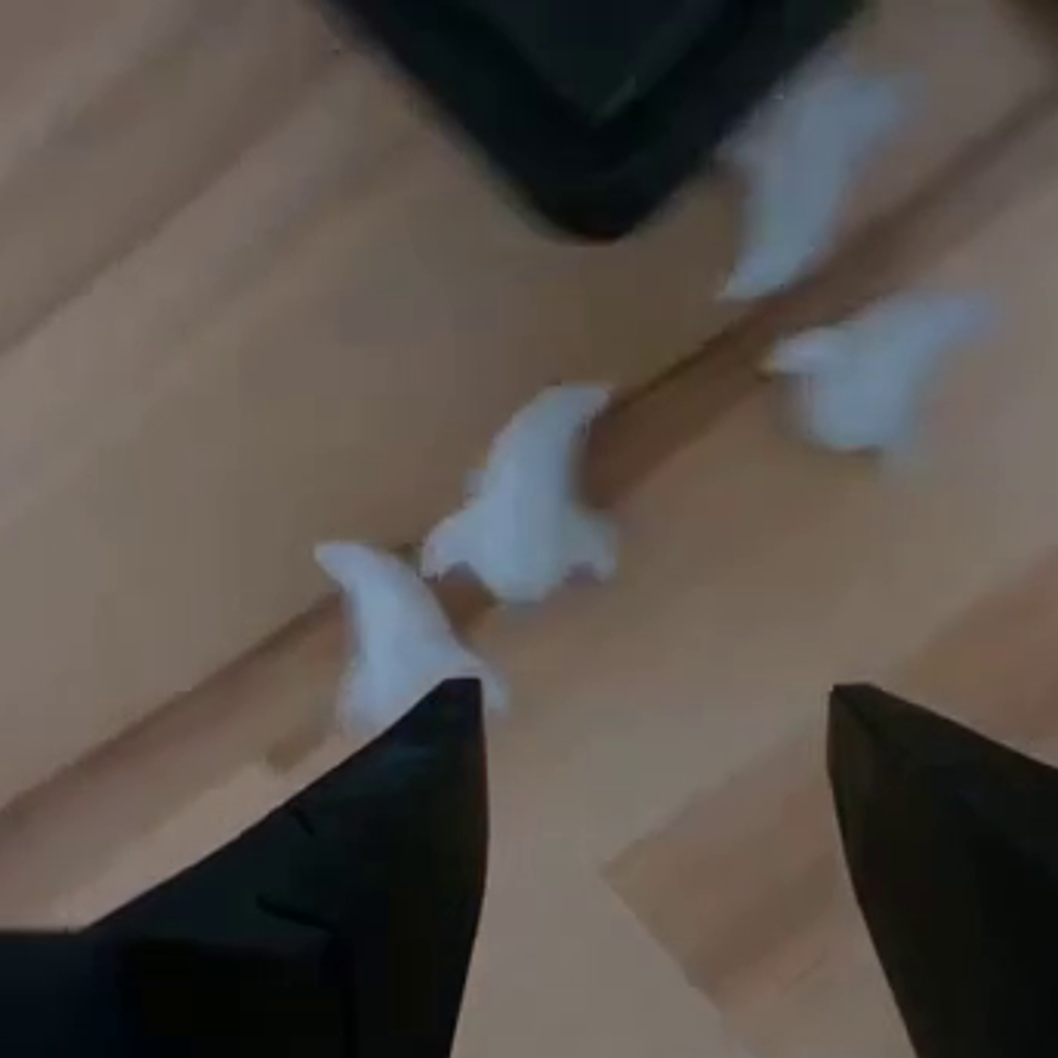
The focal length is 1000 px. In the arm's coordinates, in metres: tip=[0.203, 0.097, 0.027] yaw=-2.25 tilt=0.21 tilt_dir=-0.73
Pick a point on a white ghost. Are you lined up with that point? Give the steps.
White ghost: pixel (519, 535)
Where the gripper would land: (659, 657)
Gap right in the picture ≈ -0.019 m
Gap up in the picture ≈ 0.019 m
Picture right, in the arm's axes = (cos(yaw), sin(yaw)) = (cos(-2.25), sin(-2.25)) = (-0.628, -0.778)
Picture up, in the arm's axes = (-sin(yaw), cos(yaw)) = (0.778, -0.628)
Move = gap right × picture right + gap up × picture up = -0.019 × (-0.628, -0.778) + 0.019 × (0.778, -0.628) = (0.027, 0.003) m
Target = tip + move = (0.203, 0.097) + (0.027, 0.003) = (0.230, 0.100) m
Distance to move = √(0.027² + 0.003²) = 0.027 m
Lined up (within 0.02 m)? 0.027 ≥ 0.02, so no
